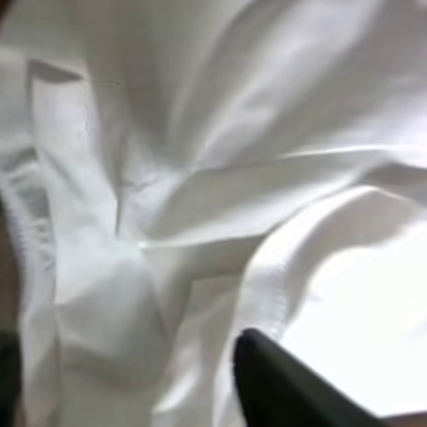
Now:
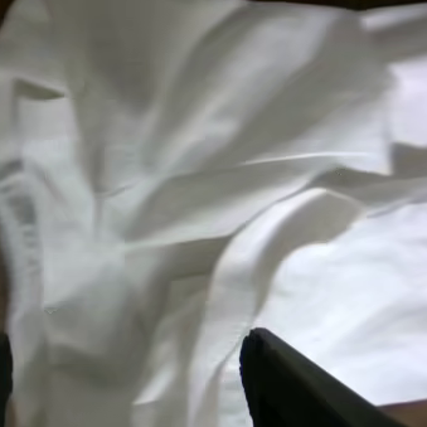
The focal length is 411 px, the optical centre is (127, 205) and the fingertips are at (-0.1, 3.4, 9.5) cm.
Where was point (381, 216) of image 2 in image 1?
out of view
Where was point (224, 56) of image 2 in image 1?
[262, 35]
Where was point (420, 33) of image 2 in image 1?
out of view
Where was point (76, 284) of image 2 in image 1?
[91, 281]
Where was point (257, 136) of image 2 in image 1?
[298, 126]
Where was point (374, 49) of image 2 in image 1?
out of view
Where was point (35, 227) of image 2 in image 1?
[50, 221]
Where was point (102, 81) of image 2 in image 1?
[124, 64]
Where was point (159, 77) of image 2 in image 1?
[188, 58]
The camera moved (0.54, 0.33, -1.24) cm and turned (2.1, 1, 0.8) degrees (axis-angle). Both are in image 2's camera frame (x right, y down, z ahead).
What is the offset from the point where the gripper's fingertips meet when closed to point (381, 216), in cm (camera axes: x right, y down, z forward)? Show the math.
Match in image 1: out of view, so can't triangulate
Estimated depth ≈ 16.1 cm
Right of the camera = (x - centre x) · depth / focal length = (381 - 127) · 16.1 / 411 = 9.9 cm
Down from the camera = (y - centre y) · depth / focal length = (216 - 205) · 16.1 / 411 = 0.4 cm
Offset = (right, down, depth) - fingertips = (9.9, 0.4, 16.1) - (-0.1, 3.4, 9.5) = (10.0, -3.0, 6.6) cm
Would the fingertips close on that exact spot? no
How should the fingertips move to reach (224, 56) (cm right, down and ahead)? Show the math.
Match in image 1: (262, 35)
Lens distortion: small
Corrected for the turn = (262, 35) rotated by (-2.1, -1, -0.8) degrees = (250, 51)
Parallax in x = 250 - 224 = 26 px
Pixels from centre = 250 - 127 = 123 px
Depth = (focal length · move right - pixels from centre · move ahead) / parallax = (411 · 0.54 - 123 · (-1.24)) / 26 = (221.94 - (-152.52)) / 26 = 374.46 / 26 = 14.4 cm
Right of the camera = (x - centre x) · depth / focal length = (224 - 127) · 14.4 / 411 = 3.4 cm
Down from the camera = (y - centre y) · depth / focal length = (56 - 205) · 14.4 / 411 = -5.2 cm
Offset = (right, down, depth) - fingertips = (3.4, -5.2, 14.4) - (-0.1, 3.4, 9.5) = (3.5, -8.6, 4.9) cm
Would the fingertips close on that exact spot? no
